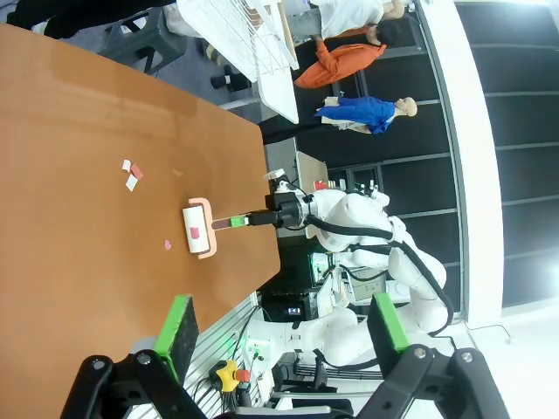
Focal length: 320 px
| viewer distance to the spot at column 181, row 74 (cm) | 208 |
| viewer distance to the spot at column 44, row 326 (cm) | 32 |
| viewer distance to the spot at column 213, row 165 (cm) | 85 |
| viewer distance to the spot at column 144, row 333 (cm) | 51 |
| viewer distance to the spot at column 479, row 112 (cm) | 300 |
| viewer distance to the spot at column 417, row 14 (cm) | 313 |
